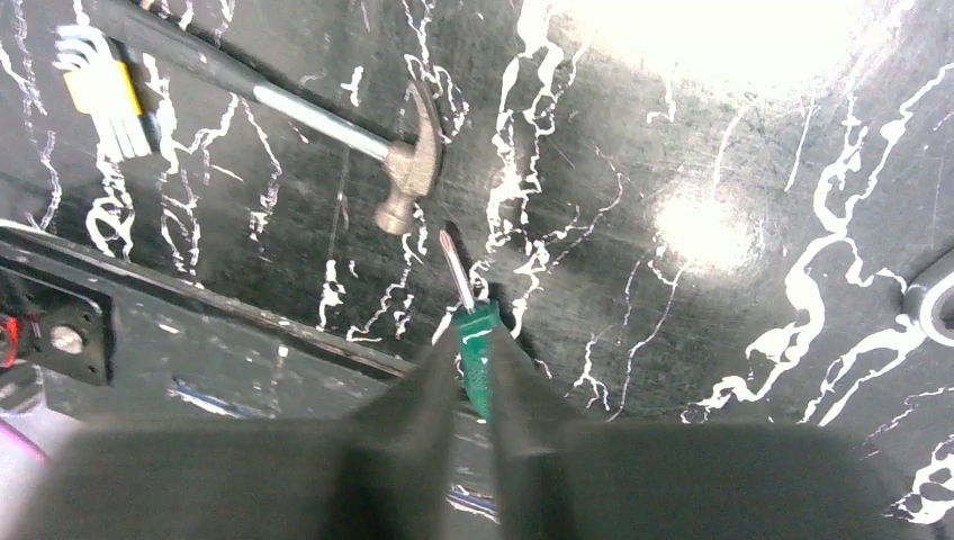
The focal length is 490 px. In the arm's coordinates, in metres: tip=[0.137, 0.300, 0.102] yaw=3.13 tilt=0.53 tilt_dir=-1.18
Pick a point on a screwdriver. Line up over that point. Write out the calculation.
Screwdriver: pixel (459, 270)
Where the gripper would land: (500, 243)
Offset right in the image ≈ -0.019 m
Offset up in the image ≈ -0.014 m
Image right, in the arm's axes = (cos(yaw), sin(yaw)) = (cos(3.13), sin(3.13)) = (-1.000, 0.012)
Image up, in the arm's axes = (-sin(yaw), cos(yaw)) = (-0.012, -1.000)
Move = offset right * image right + offset up * image up = -0.019 * (-1.000, 0.012) + (-0.014) * (-0.012, -1.000) = (0.019, 0.014) m
Target = tip + move = (0.137, 0.300) + (0.019, 0.014) = (0.156, 0.314) m
Length of the move = sqrt(0.019^2 + 0.014^2) = 0.024 m
Lined up to begin with (within 0.02 m)? 0.024 >= 0.02, so no
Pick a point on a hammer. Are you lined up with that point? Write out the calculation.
Hammer: pixel (393, 169)
Where the gripper would land: (500, 243)
Offset right in the image ≈ -0.043 m
Offset up in the image ≈ 0.036 m
Image right, in the arm's axes = (cos(yaw), sin(yaw)) = (cos(3.13), sin(3.13)) = (-1.000, 0.012)
Image up, in the arm's axes = (-sin(yaw), cos(yaw)) = (-0.012, -1.000)
Move = offset right * image right + offset up * image up = -0.043 * (-1.000, 0.012) + 0.036 * (-0.012, -1.000) = (0.043, -0.037) m
Target = tip + move = (0.137, 0.300) + (0.043, -0.037) = (0.180, 0.263) m
Length of the move = sqrt(0.043^2 + (-0.037)^2) = 0.057 m
Lined up (within 0.02 m)? 0.057 >= 0.02, so no
